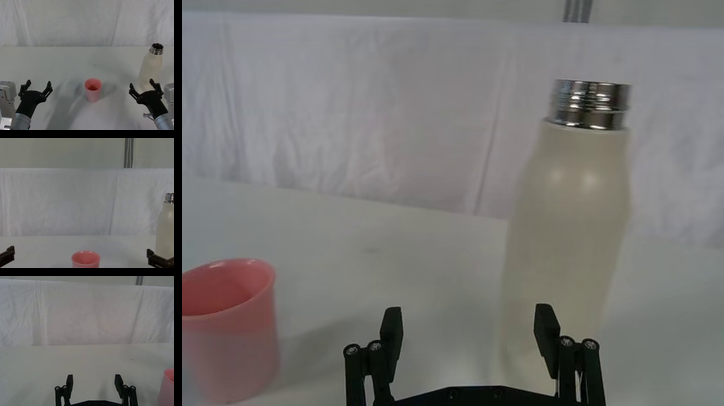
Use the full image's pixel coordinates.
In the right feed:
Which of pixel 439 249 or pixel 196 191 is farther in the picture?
pixel 196 191

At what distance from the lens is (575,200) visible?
168 mm

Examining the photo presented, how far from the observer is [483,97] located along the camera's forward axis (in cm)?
55.7

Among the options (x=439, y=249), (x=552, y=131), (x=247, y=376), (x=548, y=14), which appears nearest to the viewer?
(x=552, y=131)

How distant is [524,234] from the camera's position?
189 millimetres

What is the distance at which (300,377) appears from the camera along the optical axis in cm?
25.7

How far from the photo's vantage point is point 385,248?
1.486 ft

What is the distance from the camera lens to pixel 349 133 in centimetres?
63.4

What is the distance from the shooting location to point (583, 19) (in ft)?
2.247

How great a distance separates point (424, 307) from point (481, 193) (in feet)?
1.022

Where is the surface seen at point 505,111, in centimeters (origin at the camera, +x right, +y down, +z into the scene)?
(8.3, -16.2, 55.7)

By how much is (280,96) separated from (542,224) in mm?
642

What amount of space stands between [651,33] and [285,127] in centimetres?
65.3

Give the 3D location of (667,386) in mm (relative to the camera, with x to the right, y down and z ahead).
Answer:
(172, 145, 268)

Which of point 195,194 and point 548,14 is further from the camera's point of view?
point 548,14

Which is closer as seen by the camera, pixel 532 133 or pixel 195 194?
pixel 532 133

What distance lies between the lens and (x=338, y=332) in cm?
30.3

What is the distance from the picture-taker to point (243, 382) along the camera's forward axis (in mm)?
231

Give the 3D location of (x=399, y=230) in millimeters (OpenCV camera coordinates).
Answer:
(-86, 34, 505)

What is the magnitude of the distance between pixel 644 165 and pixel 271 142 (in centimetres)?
70.2

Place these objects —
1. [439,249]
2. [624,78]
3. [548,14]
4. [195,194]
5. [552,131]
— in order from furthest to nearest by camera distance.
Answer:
1. [548,14]
2. [195,194]
3. [624,78]
4. [439,249]
5. [552,131]

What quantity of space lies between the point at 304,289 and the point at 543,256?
0.284 meters

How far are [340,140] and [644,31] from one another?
538 millimetres
